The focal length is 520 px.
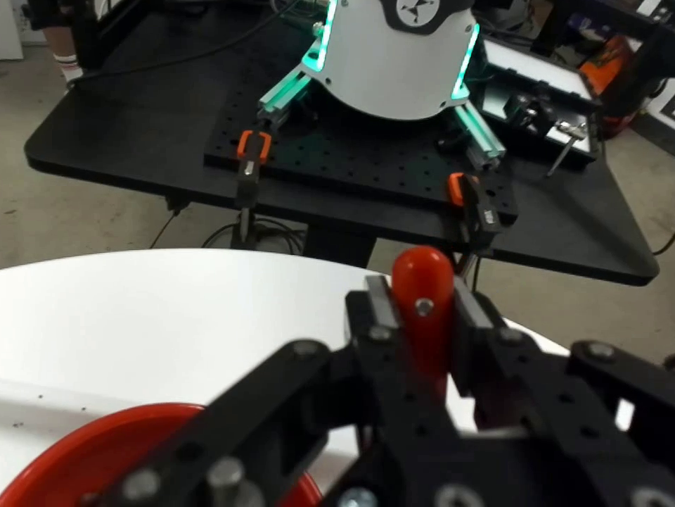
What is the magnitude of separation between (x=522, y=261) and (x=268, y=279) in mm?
243

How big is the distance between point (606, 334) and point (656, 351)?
14.5 centimetres

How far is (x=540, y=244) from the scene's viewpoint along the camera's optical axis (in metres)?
0.499

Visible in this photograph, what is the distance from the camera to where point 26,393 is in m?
0.284

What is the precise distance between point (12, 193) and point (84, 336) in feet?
4.068

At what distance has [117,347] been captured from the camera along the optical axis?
0.347m

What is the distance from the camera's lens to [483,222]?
434 mm

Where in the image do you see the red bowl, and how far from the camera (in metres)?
(71,458), 0.241 metres

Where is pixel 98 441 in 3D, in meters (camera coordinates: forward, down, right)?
(0.249, 0.093, -0.118)

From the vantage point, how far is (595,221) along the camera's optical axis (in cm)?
54.1

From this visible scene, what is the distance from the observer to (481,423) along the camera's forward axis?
13.5 cm

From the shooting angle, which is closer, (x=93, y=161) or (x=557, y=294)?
(x=93, y=161)

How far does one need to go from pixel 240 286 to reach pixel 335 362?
11.27 inches

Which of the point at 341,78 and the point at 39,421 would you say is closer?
the point at 39,421

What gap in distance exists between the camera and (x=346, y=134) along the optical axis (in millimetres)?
540

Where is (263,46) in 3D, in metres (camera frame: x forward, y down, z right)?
(0.637, -0.257, -0.092)

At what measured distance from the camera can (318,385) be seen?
0.378ft

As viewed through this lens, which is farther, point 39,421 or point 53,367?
point 53,367
